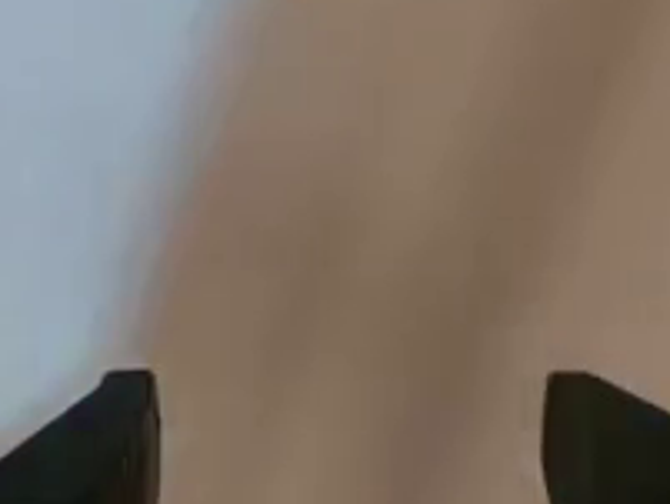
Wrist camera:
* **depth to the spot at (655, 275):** 243 millimetres.
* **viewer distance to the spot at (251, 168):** 231 millimetres.
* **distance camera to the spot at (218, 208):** 230 millimetres.
